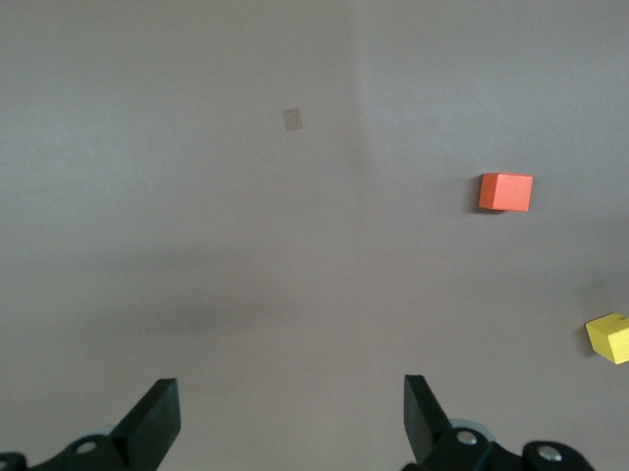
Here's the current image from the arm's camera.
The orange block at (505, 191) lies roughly 17.7 inches from the fingertips.
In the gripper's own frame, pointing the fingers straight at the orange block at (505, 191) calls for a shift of 10.3 inches right and 3.8 inches up.
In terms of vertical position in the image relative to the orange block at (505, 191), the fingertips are further down.
